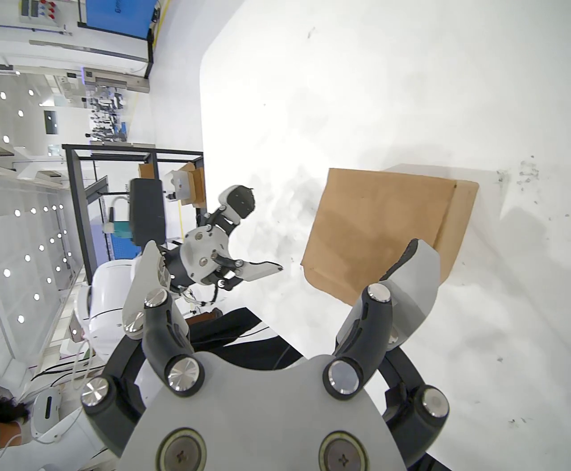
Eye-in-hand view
Pixel (x=421, y=113) sits 176mm from the camera.
From the camera's viewpoint, the farther of pixel (x=101, y=43) and pixel (x=264, y=260) is pixel (x=101, y=43).
Seen from the camera, of pixel (x=317, y=115) and pixel (x=166, y=117) the further one is pixel (x=166, y=117).
In this image, the depth of pixel (x=473, y=322) is roughly 163mm.
